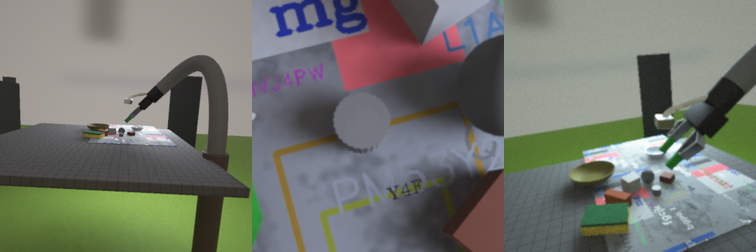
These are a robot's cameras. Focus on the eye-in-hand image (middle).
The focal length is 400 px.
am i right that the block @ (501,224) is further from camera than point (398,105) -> no
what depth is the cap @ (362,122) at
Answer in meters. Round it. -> ~0.16 m
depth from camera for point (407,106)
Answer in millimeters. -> ~176 mm
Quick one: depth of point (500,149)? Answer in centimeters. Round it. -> ~18 cm
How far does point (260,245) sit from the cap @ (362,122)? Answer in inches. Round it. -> ~3 in
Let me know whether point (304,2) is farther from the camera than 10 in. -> no
